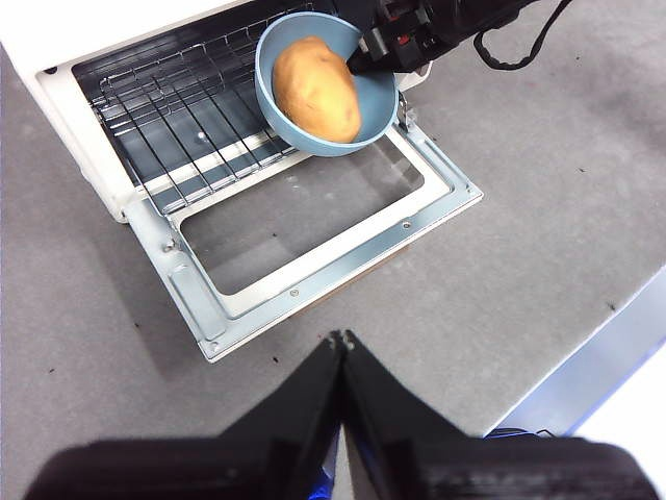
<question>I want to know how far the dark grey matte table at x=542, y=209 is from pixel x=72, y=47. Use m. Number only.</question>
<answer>0.440</answer>
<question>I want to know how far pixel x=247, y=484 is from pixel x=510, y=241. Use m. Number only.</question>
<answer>0.468</answer>
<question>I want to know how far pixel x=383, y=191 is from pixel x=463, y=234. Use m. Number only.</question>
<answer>0.095</answer>
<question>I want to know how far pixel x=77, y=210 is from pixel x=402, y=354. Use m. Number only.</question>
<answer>0.343</answer>
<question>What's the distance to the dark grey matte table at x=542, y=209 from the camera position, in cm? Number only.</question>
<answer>50.1</answer>
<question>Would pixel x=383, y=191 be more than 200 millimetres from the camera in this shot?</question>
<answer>yes</answer>
